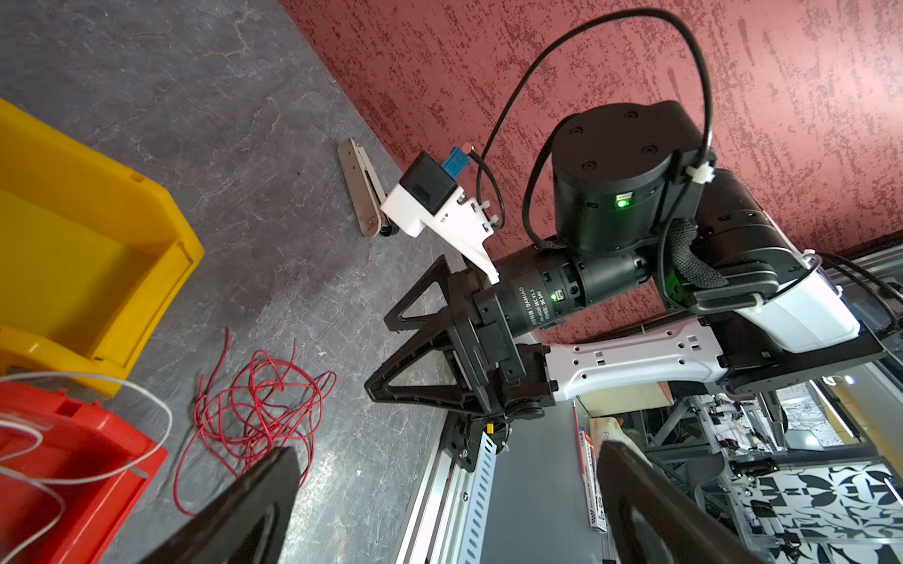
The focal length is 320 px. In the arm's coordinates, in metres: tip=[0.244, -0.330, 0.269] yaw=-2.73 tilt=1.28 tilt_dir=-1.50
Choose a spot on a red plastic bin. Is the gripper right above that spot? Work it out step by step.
Red plastic bin: at (89, 443)
Where the gripper would land: (189, 510)
Gap right in the picture ~ -0.073 m
Gap up in the picture ~ 0.023 m
Picture right, in the arm's axes = (cos(yaw), sin(yaw)) = (cos(-2.73), sin(-2.73)) = (-0.916, -0.400)
Picture up, in the arm's axes = (-sin(yaw), cos(yaw)) = (0.400, -0.916)
Move = gap right * picture right + gap up * picture up = -0.073 * (-0.916, -0.400) + 0.023 * (0.400, -0.916) = (0.076, 0.008) m
Goal = tip + move = (0.244, -0.330) + (0.076, 0.008) = (0.320, -0.322) m
Length of the move = sqrt(0.076**2 + 0.008**2) = 0.076 m
Lined up (within 0.02 m)? 0.076 >= 0.02, so no
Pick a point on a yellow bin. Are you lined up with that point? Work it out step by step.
Yellow bin: at (101, 251)
Where the gripper would land: (189, 510)
Gap right in the picture ~ -0.127 m
Gap up in the picture ~ 0.151 m
Picture right, in the arm's axes = (cos(yaw), sin(yaw)) = (cos(-2.73), sin(-2.73)) = (-0.916, -0.400)
Picture up, in the arm's axes = (-sin(yaw), cos(yaw)) = (0.400, -0.916)
Move = gap right * picture right + gap up * picture up = -0.127 * (-0.916, -0.400) + 0.151 * (0.400, -0.916) = (0.177, -0.088) m
Goal = tip + move = (0.244, -0.330) + (0.177, -0.088) = (0.421, -0.418) m
Length of the move = sqrt(0.177**2 + (-0.088)**2) = 0.198 m
Lined up (within 0.02 m)? 0.198 >= 0.02, so no
